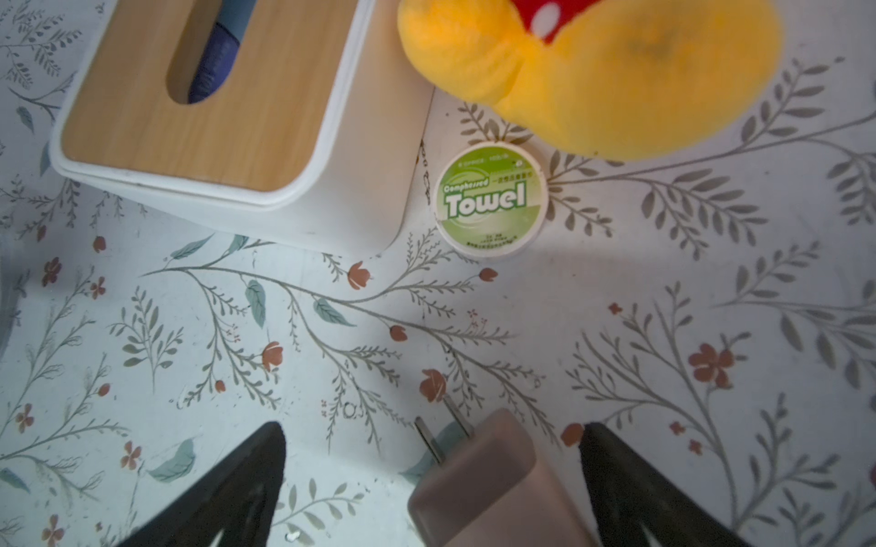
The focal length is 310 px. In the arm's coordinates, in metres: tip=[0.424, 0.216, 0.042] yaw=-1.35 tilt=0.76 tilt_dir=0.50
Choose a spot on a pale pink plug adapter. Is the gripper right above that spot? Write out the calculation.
Pale pink plug adapter: pixel (491, 498)
Going straight down, the gripper lands at: (451, 426)
Offset right in the image: about 0.017 m
Offset up in the image: about -0.012 m
Image right, in the arm's axes = (cos(yaw), sin(yaw)) = (cos(-1.35), sin(-1.35)) = (0.219, -0.976)
Image up, in the arm's axes = (-sin(yaw), cos(yaw)) = (0.976, 0.219)
Move = offset right * image right + offset up * image up = 0.017 * (0.219, -0.976) + (-0.012) * (0.976, 0.219) = (-0.008, -0.019) m
Target = tip + move = (0.424, 0.216) + (-0.008, -0.019) = (0.416, 0.197) m
Length of the move = sqrt((-0.008)^2 + (-0.019)^2) = 0.021 m
Lined up (within 0.02 m)? 0.021 >= 0.02, so no
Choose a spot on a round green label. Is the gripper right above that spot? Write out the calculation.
Round green label: pixel (491, 192)
Going straight down, the gripper lands at: (451, 426)
Offset right in the image: about 0.019 m
Offset up in the image: about 0.084 m
Image right, in the arm's axes = (cos(yaw), sin(yaw)) = (cos(-1.35), sin(-1.35)) = (0.219, -0.976)
Image up, in the arm's axes = (-sin(yaw), cos(yaw)) = (0.976, 0.219)
Move = offset right * image right + offset up * image up = 0.019 * (0.219, -0.976) + 0.084 * (0.976, 0.219) = (0.086, 0.000) m
Target = tip + move = (0.424, 0.216) + (0.086, 0.000) = (0.510, 0.216) m
Length of the move = sqrt(0.086^2 + 0.000^2) = 0.086 m
Lined up (within 0.02 m)? 0.086 >= 0.02, so no
